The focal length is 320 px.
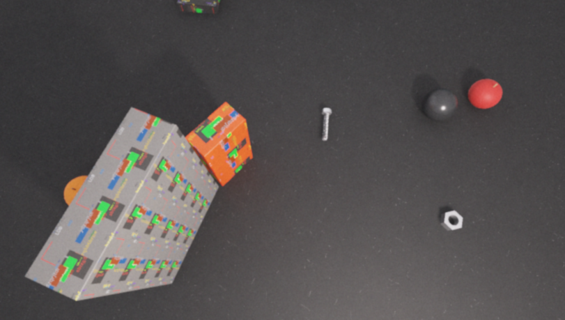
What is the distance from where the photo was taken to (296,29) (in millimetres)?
746

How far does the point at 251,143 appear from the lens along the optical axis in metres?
0.65

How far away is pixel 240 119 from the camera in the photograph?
47.5 centimetres

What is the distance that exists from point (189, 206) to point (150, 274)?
0.357ft

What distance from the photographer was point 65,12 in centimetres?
74.2

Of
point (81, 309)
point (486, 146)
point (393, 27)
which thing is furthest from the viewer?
point (393, 27)

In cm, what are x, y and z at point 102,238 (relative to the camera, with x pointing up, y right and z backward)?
(-7.6, -17.4, -30.7)

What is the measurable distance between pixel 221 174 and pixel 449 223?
0.43 m

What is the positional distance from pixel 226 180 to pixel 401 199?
1.130 feet

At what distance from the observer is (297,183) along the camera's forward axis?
63.0 cm

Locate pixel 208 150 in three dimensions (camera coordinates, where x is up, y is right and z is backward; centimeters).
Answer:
(1.3, -10.6, -45.8)

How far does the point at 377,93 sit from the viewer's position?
699mm

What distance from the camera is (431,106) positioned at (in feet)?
2.09

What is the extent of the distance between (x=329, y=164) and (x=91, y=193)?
1.425 feet

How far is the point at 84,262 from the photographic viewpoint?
30.0 cm

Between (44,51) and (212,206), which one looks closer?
(212,206)

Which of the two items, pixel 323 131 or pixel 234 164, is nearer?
pixel 234 164

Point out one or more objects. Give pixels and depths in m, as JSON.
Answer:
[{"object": "bolt", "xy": [325, 123], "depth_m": 0.658}, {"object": "box", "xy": [129, 215], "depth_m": 0.324}, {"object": "nut", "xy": [455, 218], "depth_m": 0.608}]
